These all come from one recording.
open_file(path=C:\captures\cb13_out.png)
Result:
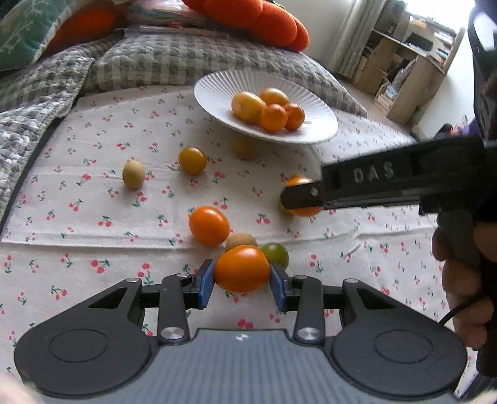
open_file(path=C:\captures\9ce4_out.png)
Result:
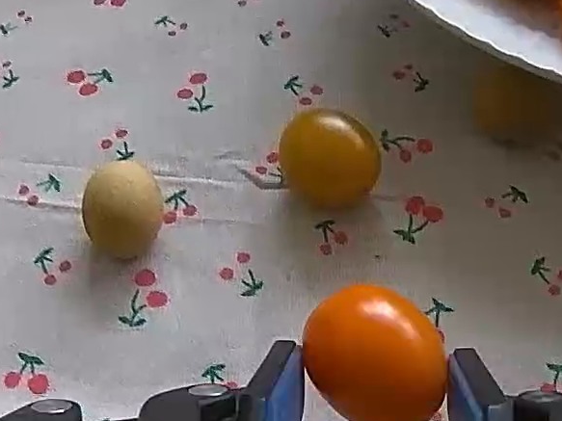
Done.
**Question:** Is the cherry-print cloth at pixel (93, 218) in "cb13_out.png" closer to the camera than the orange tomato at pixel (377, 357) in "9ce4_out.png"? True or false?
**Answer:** False

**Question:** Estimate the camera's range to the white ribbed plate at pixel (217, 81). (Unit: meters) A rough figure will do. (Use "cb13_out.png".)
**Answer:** ~0.32 meters

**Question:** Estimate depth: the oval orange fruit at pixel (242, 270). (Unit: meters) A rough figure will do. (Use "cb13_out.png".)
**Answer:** ~0.14 meters

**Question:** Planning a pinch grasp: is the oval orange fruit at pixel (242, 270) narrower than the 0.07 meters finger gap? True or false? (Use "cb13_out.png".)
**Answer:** True

